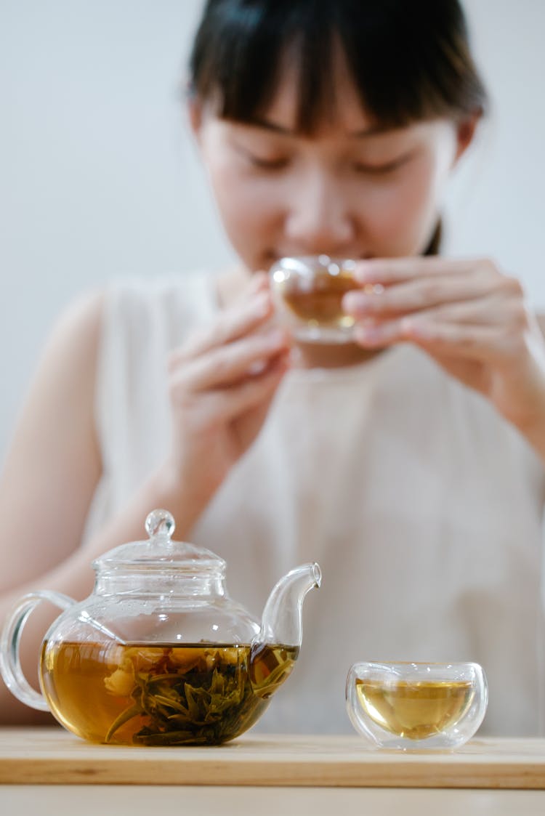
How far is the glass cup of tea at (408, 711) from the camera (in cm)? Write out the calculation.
Edges: (346, 706), (487, 706)
Physical span ~ 6.7 cm
Apparent span = 487 - 346 = 141 px
Focal length ~ 2210 px
Distance = focal length * physical span / apparent span = 2210 * 6.7 / 141 = 105.0 cm
